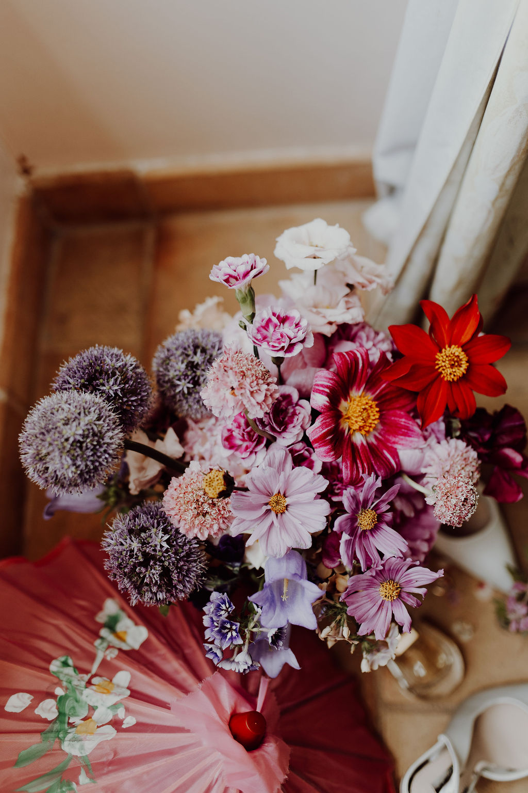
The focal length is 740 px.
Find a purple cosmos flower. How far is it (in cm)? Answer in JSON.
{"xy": [279, 504], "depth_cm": 50.7}
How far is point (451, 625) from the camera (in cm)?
75.0
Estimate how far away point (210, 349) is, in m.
0.587
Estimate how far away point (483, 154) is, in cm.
60.3
